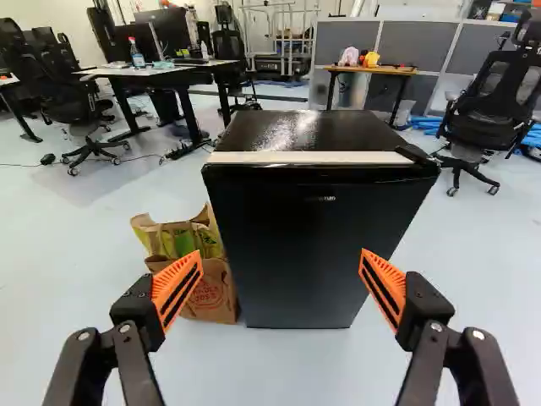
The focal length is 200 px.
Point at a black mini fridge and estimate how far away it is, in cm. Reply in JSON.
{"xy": [308, 188], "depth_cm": 39.7}
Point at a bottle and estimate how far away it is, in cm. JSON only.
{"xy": [138, 59], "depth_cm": 183.6}
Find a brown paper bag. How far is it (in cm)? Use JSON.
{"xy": [213, 299], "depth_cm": 85.5}
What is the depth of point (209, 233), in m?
1.025
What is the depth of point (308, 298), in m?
0.689
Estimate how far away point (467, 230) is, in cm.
130.0
